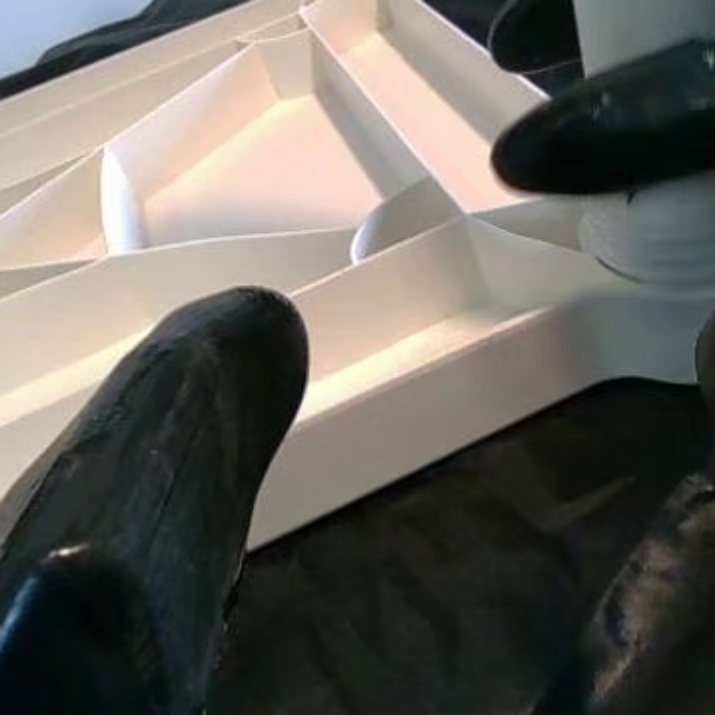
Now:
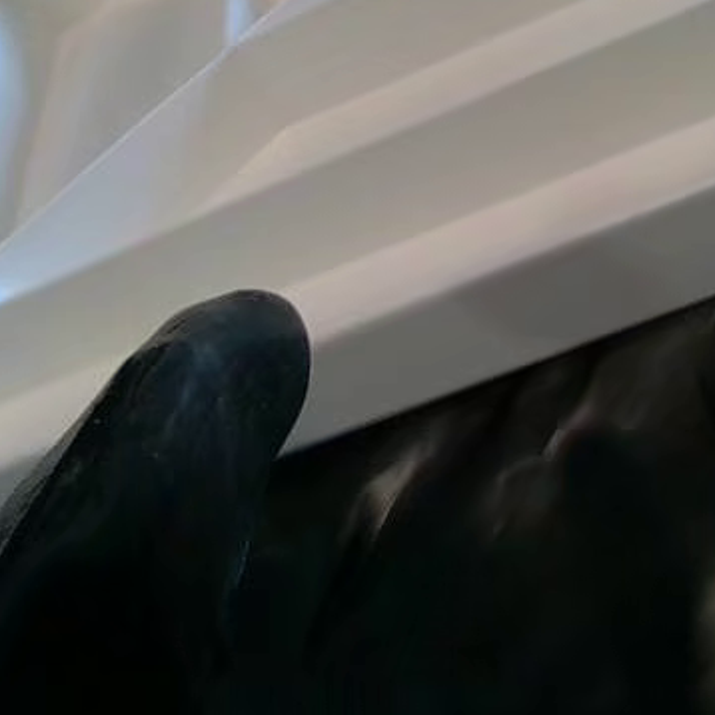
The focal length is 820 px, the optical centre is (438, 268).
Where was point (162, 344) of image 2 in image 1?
on the gripper
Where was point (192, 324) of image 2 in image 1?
on the gripper
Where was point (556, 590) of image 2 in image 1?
out of view
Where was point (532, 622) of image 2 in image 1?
out of view
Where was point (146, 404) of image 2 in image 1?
on the gripper
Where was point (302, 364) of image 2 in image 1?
on the gripper
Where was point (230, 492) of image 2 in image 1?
on the gripper
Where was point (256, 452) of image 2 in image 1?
on the gripper
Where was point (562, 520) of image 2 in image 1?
out of view
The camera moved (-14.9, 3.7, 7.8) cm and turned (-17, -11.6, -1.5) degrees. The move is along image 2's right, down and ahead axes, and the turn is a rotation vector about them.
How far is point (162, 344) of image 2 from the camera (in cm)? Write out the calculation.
Match in image 1: it moves with the camera, so can't triangulate
Depth ≈ 7.9 cm
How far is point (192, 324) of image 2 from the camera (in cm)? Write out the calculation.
Match in image 1: it moves with the camera, so can't triangulate
Depth ≈ 8.4 cm
